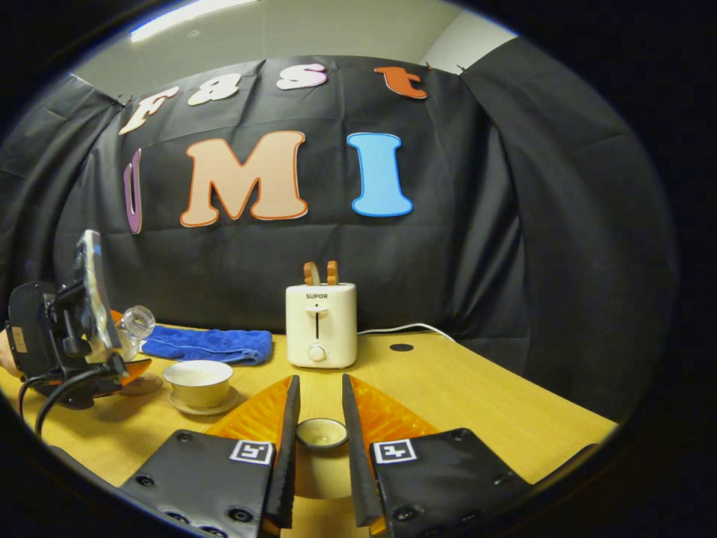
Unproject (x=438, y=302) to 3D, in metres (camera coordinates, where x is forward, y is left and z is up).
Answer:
(0.657, -0.233, -0.107)

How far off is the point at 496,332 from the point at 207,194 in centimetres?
99.4

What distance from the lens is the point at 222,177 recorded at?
55.9 centimetres

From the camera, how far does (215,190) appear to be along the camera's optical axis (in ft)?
1.841

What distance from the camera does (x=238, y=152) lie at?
575 millimetres

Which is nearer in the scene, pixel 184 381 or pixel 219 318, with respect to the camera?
pixel 184 381

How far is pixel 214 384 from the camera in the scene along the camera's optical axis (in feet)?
0.644

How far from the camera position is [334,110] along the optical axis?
623 millimetres

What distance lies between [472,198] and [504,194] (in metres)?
0.118

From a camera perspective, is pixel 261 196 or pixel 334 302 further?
pixel 261 196

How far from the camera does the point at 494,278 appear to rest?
0.631 m

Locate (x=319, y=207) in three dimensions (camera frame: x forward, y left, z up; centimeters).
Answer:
(62.5, 10.4, 19.3)

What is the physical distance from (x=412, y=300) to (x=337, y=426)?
22.80 inches

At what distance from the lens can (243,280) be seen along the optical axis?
61.3cm

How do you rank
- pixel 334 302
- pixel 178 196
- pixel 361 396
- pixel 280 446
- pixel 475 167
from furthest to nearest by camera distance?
pixel 475 167
pixel 178 196
pixel 334 302
pixel 361 396
pixel 280 446

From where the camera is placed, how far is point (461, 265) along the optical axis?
64.9 cm

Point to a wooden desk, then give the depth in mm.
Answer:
[488,403], 240 mm

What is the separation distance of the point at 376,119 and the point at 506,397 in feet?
2.858

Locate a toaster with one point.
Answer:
(321, 326)
